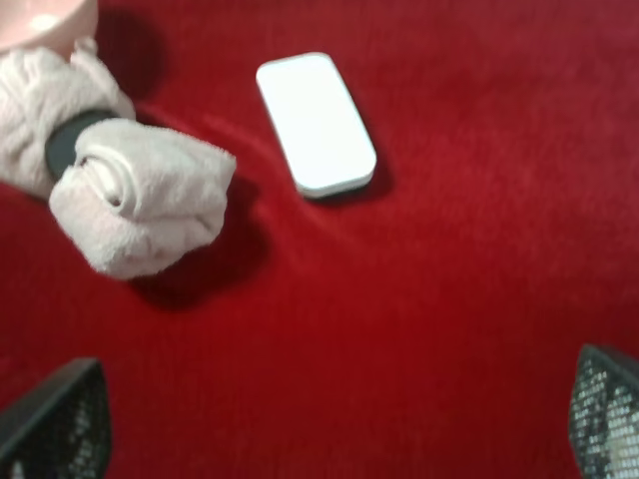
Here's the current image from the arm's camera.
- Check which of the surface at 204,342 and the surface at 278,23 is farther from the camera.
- That's the surface at 278,23.
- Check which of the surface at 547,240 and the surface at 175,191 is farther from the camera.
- That's the surface at 547,240.
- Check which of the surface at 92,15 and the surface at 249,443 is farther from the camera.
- That's the surface at 92,15.
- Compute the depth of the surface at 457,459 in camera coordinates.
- The surface at 457,459 sits about 35.0 centimeters away.
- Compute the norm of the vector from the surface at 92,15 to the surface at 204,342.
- About 27.5 centimeters apart.
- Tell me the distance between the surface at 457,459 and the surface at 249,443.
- The distance is about 12.0 centimeters.
